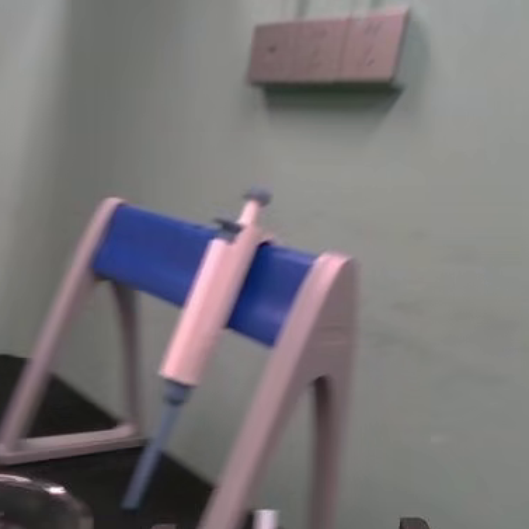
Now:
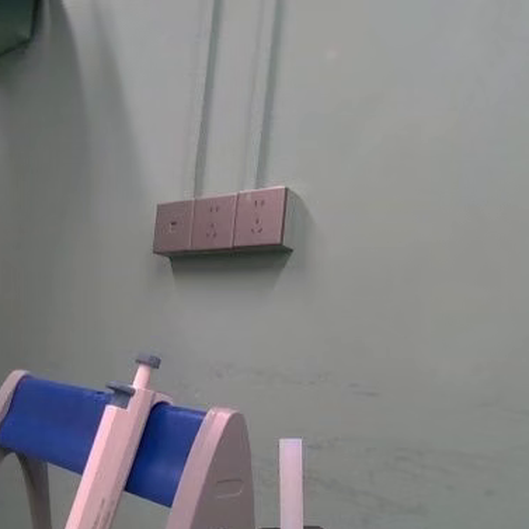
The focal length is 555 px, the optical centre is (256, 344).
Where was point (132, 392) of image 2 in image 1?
[240, 228]
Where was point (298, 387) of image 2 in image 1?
[389, 244]
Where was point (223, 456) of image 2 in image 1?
[332, 303]
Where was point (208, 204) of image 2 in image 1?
[313, 27]
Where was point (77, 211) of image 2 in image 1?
[165, 28]
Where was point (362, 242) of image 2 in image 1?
[489, 84]
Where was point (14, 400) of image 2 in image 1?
[112, 228]
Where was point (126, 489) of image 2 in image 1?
[229, 325]
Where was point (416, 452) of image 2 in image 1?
[507, 323]
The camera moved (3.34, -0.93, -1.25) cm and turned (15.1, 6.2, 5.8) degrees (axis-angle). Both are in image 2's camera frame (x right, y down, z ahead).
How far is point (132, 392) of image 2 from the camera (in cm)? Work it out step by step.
In image 1: (240, 228)
Lens distortion: small
Without the rotation = (240, 228) rotated by (-15.1, -6.2, -5.8) degrees = (176, 381)
Shift in x = 176 - 132 = 44 px
Pixels from centre = 176 - 256 = -80 px
Depth = (focal length * move right - pixels from centre * move ahead) / shift = (555 * 3.34 - (-80) * (-1.25)) / 44 = (1853.7 - 100) / 44 = 1753.7 / 44 = 39.9 cm
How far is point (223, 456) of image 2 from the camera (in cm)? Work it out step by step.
In image 1: (332, 303)
Lens distortion: small
Without the rotation = (332, 303) rotated by (-15.1, -6.2, -5.8) degrees = (275, 446)
Shift in x = 275 - 223 = 52 px
Pixels from centre = 275 - 256 = 19 px
Depth = (focal length * move right - pixels from centre * move ahead) / shift = (555 * 3.34 - 19 * (-1.25)) / 52 = (1853.7 - (-23.75)) / 52 = 1877.45 / 52 = 36.1 cm
